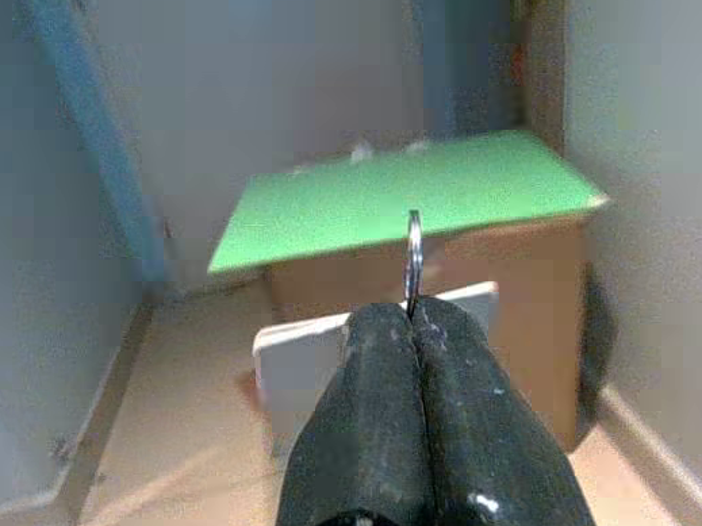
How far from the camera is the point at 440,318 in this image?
84mm

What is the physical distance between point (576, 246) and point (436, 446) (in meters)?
0.81

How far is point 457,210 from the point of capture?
85.9cm

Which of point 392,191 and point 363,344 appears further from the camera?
point 392,191

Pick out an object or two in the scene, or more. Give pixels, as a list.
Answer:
- silver key ring [413,258]
- white tag [307,369]

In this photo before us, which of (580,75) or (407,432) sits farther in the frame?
(580,75)

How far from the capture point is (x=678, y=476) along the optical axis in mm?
842

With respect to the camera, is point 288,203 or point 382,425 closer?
point 382,425

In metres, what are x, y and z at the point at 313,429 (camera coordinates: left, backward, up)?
(0.004, -0.065, -0.020)

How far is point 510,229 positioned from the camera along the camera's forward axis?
802mm

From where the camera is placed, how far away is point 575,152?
0.97 m

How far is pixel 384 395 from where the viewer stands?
2.57 inches

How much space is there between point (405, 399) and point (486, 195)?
2.828 ft

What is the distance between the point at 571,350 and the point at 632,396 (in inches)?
6.33

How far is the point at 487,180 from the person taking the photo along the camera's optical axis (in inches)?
37.02

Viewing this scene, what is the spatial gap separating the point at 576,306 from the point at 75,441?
1.03 metres

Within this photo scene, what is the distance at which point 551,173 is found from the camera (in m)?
0.92

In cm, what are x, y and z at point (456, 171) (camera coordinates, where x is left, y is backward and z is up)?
(-19.4, -100.3, 16.7)
